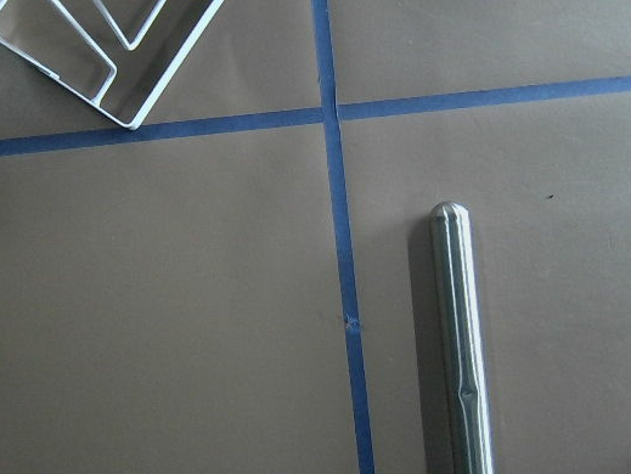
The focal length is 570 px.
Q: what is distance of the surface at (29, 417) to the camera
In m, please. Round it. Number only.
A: 0.35
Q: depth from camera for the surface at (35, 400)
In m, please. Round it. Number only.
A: 0.35
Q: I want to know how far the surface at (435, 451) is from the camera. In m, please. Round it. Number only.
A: 0.37
